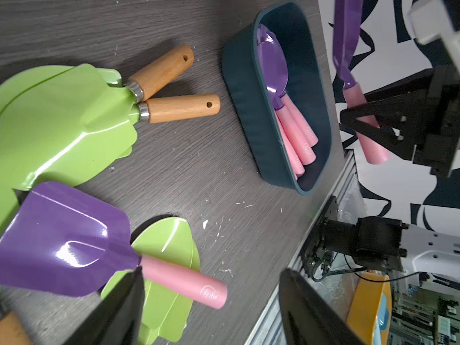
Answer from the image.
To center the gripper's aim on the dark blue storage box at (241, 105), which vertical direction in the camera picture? up
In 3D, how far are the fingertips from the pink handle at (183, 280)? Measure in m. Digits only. 0.133
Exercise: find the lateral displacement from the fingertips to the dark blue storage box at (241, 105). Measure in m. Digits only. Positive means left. -0.045
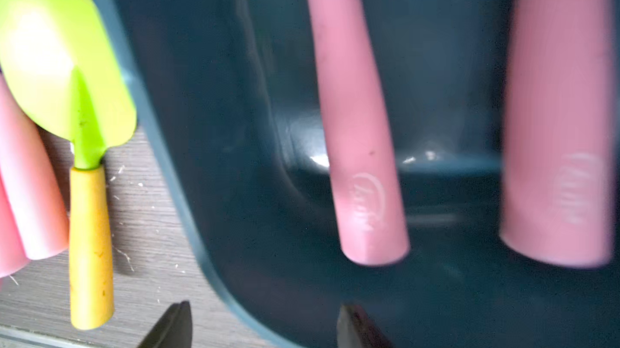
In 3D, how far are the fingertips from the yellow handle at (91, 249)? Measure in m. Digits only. 0.137
